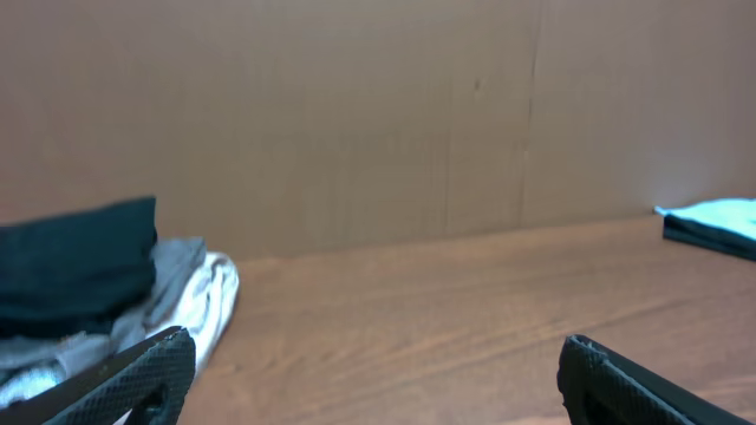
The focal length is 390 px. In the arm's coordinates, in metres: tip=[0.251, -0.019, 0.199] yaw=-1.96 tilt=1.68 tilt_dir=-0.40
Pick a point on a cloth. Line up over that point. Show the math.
Cloth: at (40, 361)
Where the gripper would land: below the image
Error right in the image ~ -0.258 m
Error up in the image ~ 0.155 m
Image right, in the arm's axes = (cos(yaw), sin(yaw)) = (cos(-1.96), sin(-1.96)) = (-0.379, -0.925)
Image up, in the arm's axes = (-sin(yaw), cos(yaw)) = (0.925, -0.379)
Move = error right * image right + error up * image up = -0.258 * (-0.379, -0.925) + 0.155 * (0.925, -0.379) = (0.241, 0.180) m
Target = tip + move = (0.251, -0.019) + (0.241, 0.180) = (0.492, 0.161) m
Length of the move = sqrt(0.241**2 + 0.180**2) = 0.301 m
Already lined up (within 0.02 m)? 0.301 >= 0.02, so no
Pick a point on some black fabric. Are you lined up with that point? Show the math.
Black fabric: at (77, 267)
Where the gripper would land: below the image
Error right in the image ~ -0.262 m
Error up in the image ~ 0.216 m
Image right, in the arm's axes = (cos(yaw), sin(yaw)) = (cos(-1.96), sin(-1.96)) = (-0.379, -0.925)
Image up, in the arm's axes = (-sin(yaw), cos(yaw)) = (0.925, -0.379)
Move = error right * image right + error up * image up = -0.262 * (-0.379, -0.925) + 0.216 * (0.925, -0.379) = (0.299, 0.160) m
Target = tip + move = (0.251, -0.019) + (0.299, 0.160) = (0.550, 0.141) m
Length of the move = sqrt(0.299**2 + 0.160**2) = 0.339 m
Lined up (within 0.02 m)? 0.339 >= 0.02, so no
